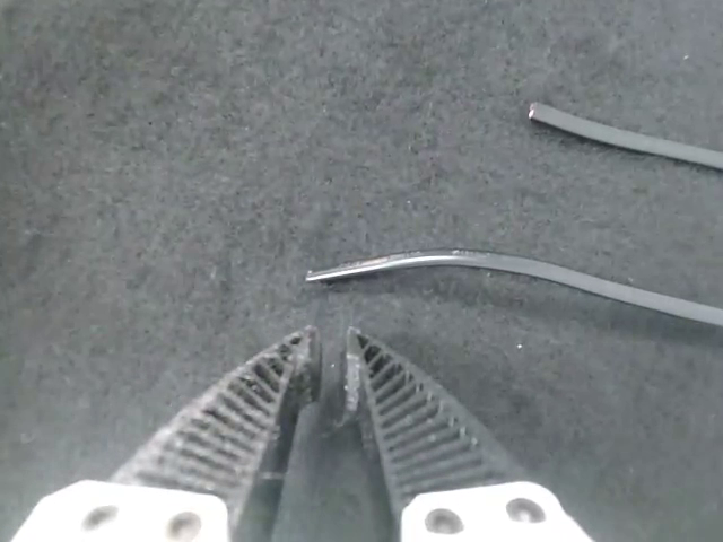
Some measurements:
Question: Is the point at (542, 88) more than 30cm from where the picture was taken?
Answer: Nope

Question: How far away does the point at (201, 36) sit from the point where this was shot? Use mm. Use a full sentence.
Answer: The point at (201, 36) is at a depth of 164mm.

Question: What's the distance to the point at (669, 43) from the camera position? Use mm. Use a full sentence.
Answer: Looking through the camera, the point at (669, 43) is about 171mm away.

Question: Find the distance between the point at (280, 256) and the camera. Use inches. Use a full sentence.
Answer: Measured from the camera, the point at (280, 256) is 6.2in away.

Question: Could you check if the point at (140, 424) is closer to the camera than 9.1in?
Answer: Yep

